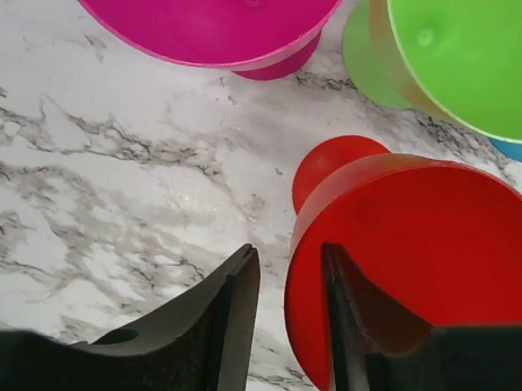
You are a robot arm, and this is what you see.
> Counting everything to the gripper's left as seen by the camera, is the red cup at (x=438, y=231) one of the things counted?
[A] yes
[B] no
[B]
> Swinging the camera right or left would put the red cup at (x=438, y=231) closer to the centre of view. Which is it?
[A] left
[B] right
[B]
